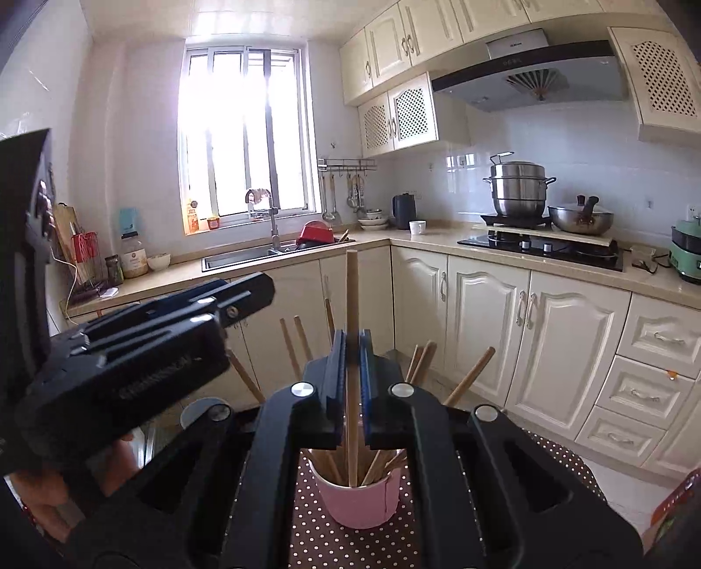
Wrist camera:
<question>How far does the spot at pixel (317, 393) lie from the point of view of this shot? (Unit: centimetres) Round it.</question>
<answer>approximately 8 centimetres</answer>
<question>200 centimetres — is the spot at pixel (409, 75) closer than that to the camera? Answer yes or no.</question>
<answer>yes</answer>
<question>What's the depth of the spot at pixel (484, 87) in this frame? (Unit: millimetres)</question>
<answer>approximately 921 millimetres</answer>
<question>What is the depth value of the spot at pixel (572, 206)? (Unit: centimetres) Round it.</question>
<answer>approximately 77 centimetres</answer>
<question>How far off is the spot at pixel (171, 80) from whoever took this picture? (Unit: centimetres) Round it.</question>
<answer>approximately 110 centimetres</answer>
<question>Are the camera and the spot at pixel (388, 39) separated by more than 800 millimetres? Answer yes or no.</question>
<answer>yes</answer>
